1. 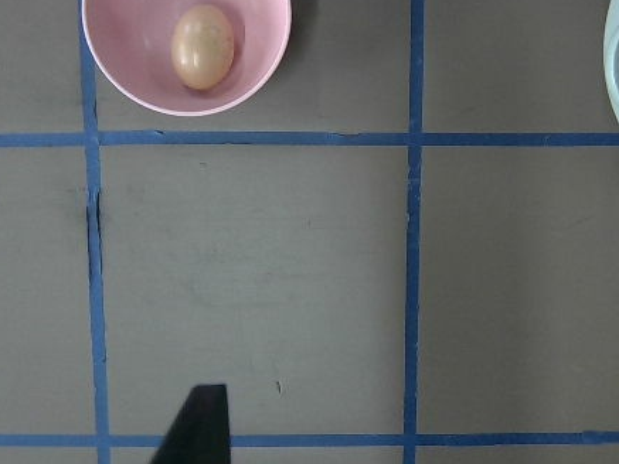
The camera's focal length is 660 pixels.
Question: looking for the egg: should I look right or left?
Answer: Left.

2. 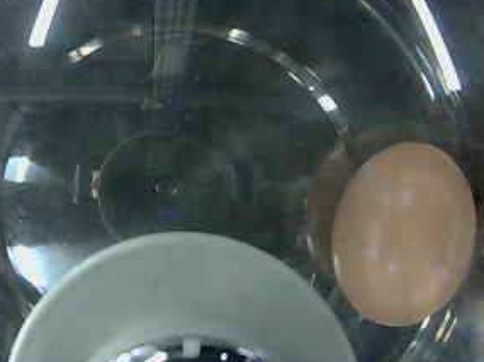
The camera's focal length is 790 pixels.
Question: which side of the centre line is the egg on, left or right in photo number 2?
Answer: Right.

